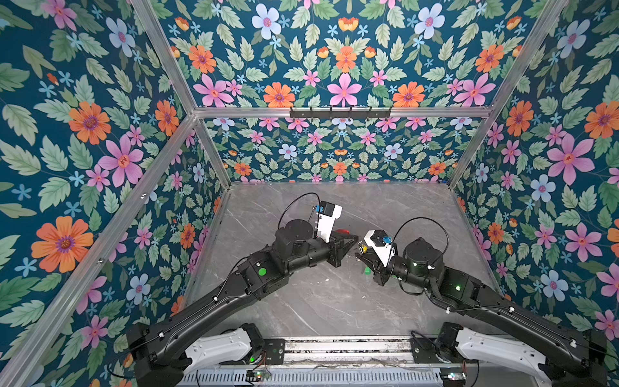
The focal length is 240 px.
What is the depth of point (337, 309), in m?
0.842
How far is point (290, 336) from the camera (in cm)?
78.7
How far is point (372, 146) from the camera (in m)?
1.103
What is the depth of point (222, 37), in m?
0.757
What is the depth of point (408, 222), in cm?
50.1
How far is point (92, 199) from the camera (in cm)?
57.1
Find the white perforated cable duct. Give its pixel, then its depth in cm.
(216, 376), 71.9 cm
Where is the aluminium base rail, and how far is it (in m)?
(381, 351), 0.769 m
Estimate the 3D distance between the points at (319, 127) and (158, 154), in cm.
60.2
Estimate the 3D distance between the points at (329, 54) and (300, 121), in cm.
28.4
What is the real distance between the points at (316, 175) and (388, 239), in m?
0.758
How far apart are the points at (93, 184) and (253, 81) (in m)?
0.580
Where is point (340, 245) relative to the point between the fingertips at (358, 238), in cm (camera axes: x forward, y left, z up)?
-8.4, 4.9, -0.5
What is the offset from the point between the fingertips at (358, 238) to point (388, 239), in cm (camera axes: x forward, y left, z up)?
-7.6, -6.0, 0.8
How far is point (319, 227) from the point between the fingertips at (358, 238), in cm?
12.6
